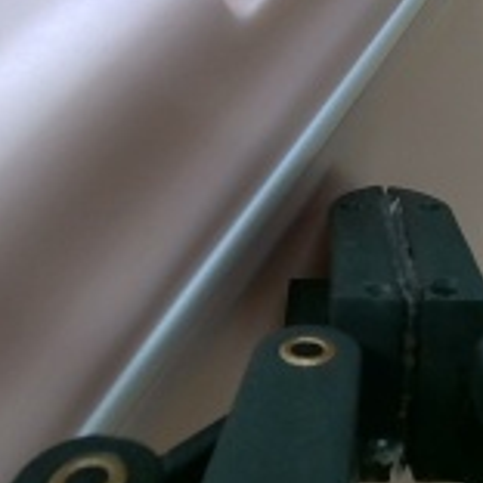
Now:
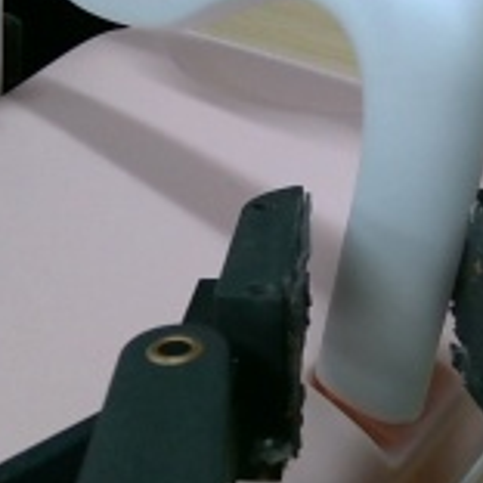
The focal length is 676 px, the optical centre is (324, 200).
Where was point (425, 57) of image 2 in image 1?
out of view
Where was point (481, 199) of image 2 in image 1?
on the gripper
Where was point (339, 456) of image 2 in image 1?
out of view
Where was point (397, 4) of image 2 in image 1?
out of view
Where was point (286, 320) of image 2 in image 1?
on the gripper
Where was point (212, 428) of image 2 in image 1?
on the gripper
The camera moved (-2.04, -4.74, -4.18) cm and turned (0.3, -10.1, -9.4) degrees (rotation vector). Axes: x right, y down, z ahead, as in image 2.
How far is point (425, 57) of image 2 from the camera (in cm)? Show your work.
In image 1: out of view, so can't triangulate
Depth ≈ 7.9 cm
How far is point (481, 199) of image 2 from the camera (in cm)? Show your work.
In image 1: it moves with the camera, so can't triangulate
Depth ≈ 9.2 cm
